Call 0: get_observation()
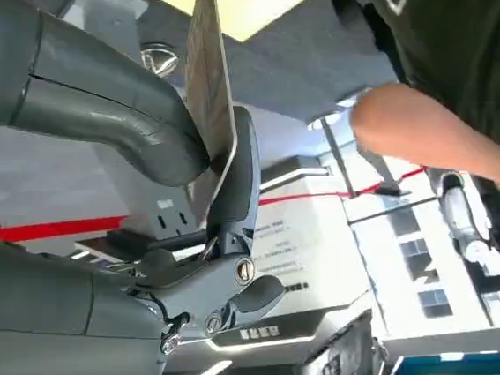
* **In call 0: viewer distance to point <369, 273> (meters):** 5.57
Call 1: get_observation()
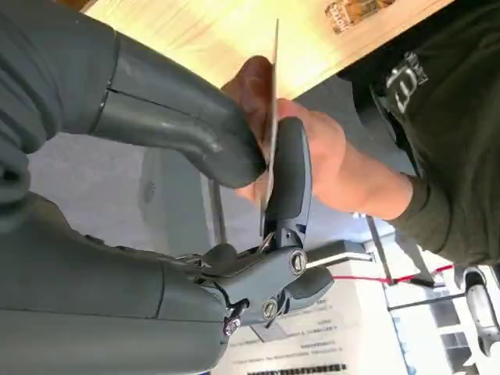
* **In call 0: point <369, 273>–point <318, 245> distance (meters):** 1.00
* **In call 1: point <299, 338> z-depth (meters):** 4.95
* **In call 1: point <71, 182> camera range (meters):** 2.24
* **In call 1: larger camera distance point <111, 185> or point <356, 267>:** point <356, 267>
